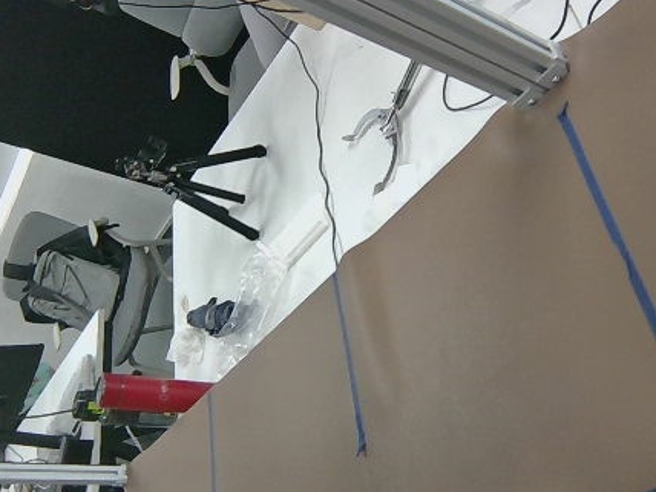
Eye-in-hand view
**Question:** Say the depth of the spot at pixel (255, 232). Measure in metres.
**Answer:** Approx. 1.42 m.

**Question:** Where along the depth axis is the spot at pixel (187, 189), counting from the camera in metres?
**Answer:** Approx. 1.43 m.

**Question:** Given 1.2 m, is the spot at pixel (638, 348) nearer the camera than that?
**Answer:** Yes.

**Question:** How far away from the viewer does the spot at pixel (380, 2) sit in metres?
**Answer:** Approx. 0.57 m.

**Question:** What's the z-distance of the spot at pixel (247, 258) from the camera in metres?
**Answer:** Approx. 1.44 m.

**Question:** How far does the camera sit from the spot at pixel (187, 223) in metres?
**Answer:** Approx. 1.79 m.

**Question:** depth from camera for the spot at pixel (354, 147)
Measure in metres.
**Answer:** Approx. 1.18 m.

